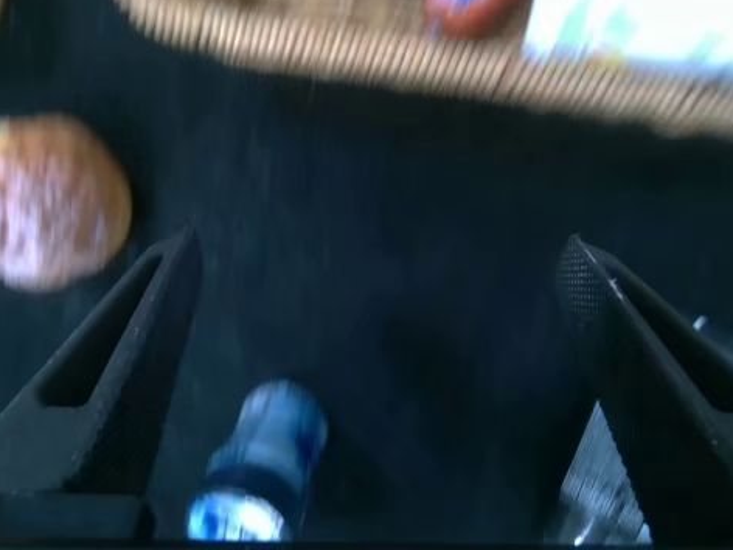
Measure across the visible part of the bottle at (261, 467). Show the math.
True size ≈ 4.3 cm
Edges: (218, 452), (308, 485)
Size in the image = √((308 − 218)² + (485 − 452)²) = 96 px
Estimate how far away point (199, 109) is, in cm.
24.0
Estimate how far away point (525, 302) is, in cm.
24.3
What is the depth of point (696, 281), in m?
0.229
